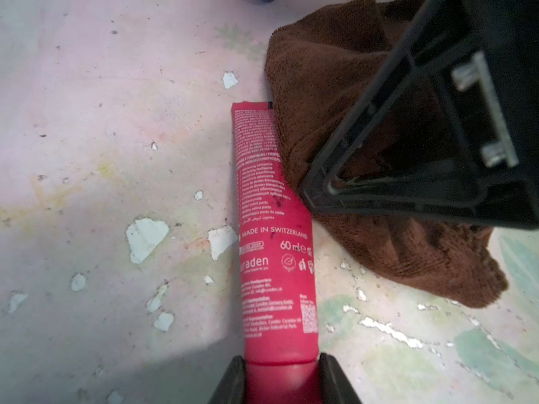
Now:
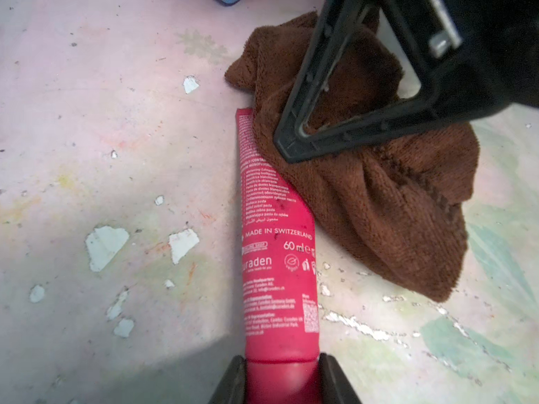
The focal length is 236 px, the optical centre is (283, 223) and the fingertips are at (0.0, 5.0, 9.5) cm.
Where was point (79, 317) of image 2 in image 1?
[119, 308]
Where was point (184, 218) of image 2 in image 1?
[223, 214]
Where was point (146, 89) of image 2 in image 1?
[186, 82]
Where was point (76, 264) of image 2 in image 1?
[116, 255]
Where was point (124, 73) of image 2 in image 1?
[164, 65]
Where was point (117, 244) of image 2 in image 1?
[157, 237]
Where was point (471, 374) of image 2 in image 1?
[503, 387]
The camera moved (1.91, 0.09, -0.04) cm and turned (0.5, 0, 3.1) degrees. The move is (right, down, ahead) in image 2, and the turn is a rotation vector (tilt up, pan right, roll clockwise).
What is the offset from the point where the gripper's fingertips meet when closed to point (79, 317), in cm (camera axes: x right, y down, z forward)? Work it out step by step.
Same point in image 1: (119, 308)
Lens distortion: small
With the camera's turn undone = (119, 308) rotated by (-0.5, 0, -3.1) degrees = (123, 319)
Shift in x = 123 - 79 = 44 px
Pixels from centre = 123 - 283 = -160 px
Depth = (focal length * move right - pixels from centre * move ahead) / shift = (236 * 1.91 - (-160) * (-0.04)) / 44 = (450.76 - 6.4) / 44 = 444.36 / 44 = 10.1 cm
Right of the camera ≈ -8.7 cm
Down from the camera ≈ 3.8 cm
Offset = (right, down, depth) - fingertips = (-8.7, 3.8, 10.1) - (0.0, 5.0, 9.5) = (-8.7, -1.2, 0.6) cm
If I closed now, would that point be between the fingertips? no
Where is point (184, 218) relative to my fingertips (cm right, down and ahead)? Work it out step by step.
Same point in image 1: (223, 214)
Lens distortion: small
With the camera's turn undone = (223, 214) rotated by (-0.5, 0, -3.1) degrees = (223, 219)
Shift in x = 223 - 184 = 39 px
Pixels from centre = 223 - 283 = -60 px
Depth = (focal length * move right - pixels from centre * move ahead) / shift = (236 * 1.91 - (-60) * (-0.04)) / 39 = (450.76 - 2.4) / 39 = 448.36 / 39 = 11.5 cm
Right of the camera = (x - centre x) * depth / focal length = (184 - 283) * 11.5 / 236 = -4.8 cm
Down from the camera = (y - centre y) * depth / focal length = (218 - 223) * 11.5 / 236 = -0.2 cm
Offset = (right, down, depth) - fingertips = (-4.8, -0.2, 11.5) - (0.0, 5.0, 9.5) = (-4.8, -5.2, 2.0) cm
If I closed now, would that point be between the fingertips? no
